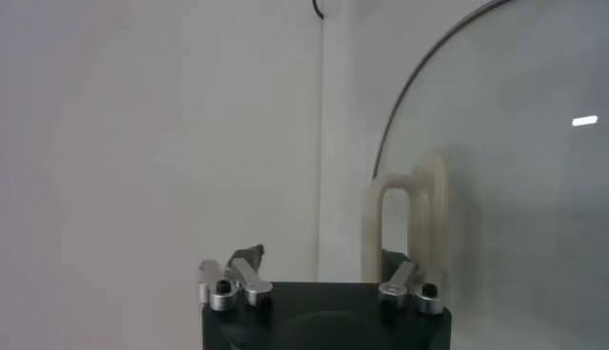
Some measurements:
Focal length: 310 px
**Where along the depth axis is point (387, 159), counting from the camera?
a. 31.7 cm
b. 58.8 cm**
a. 31.7 cm

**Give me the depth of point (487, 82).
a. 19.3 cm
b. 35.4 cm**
a. 19.3 cm

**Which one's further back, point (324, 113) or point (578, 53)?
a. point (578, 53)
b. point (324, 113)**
b. point (324, 113)

